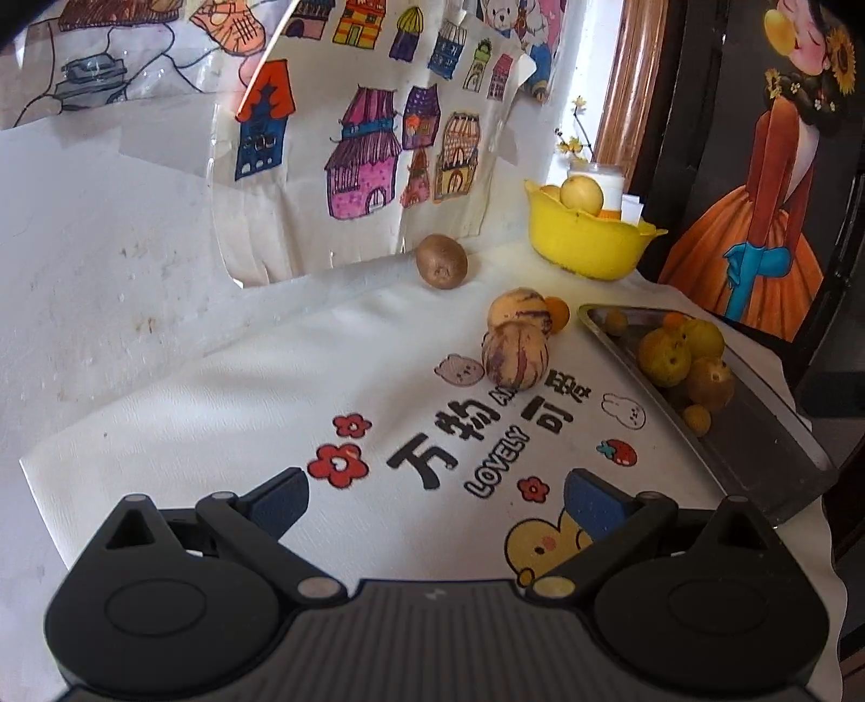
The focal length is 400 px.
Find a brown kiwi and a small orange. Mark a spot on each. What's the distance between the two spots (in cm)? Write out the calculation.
Brown kiwi: at (443, 262), depth: about 37.4 cm
Small orange: at (560, 303), depth: about 36.0 cm
Offset in the image plane: about 11.7 cm
Depth offset = 37.4 - 36.0 = 1.4 cm
Total distance = sqrt(offset in the image plane^2 + depth offset^2) = sqrt(11.7^2 + 1.4^2) = 11.8 cm
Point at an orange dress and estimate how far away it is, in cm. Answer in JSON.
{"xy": [749, 213], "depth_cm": 68.7}
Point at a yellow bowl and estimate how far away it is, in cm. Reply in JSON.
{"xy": [605, 249], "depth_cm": 46.8}
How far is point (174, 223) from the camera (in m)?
0.19
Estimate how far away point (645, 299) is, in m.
0.51
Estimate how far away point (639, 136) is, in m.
0.50
